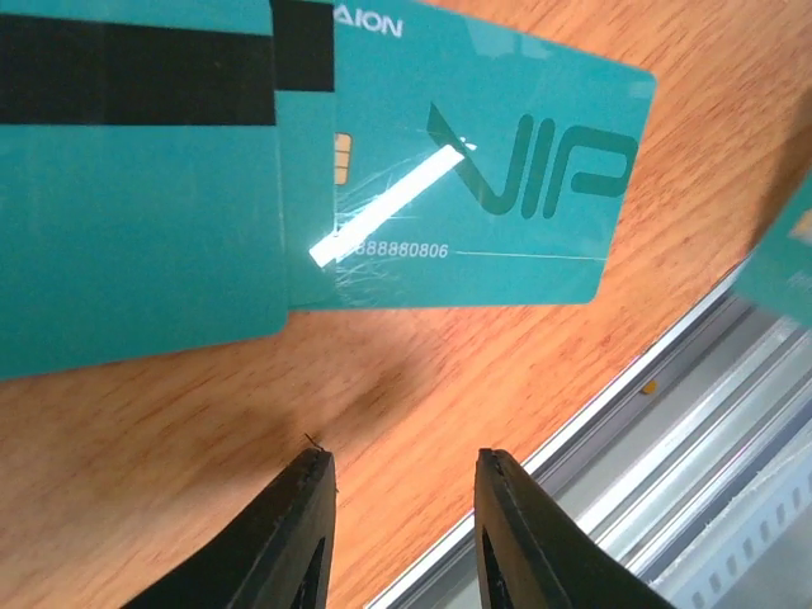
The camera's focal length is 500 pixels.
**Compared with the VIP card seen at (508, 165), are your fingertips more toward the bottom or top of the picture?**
bottom

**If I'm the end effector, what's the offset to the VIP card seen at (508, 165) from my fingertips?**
right by 2.0 centimeters, up by 5.3 centimeters, forward by 3.0 centimeters

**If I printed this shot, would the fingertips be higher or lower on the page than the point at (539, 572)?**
higher

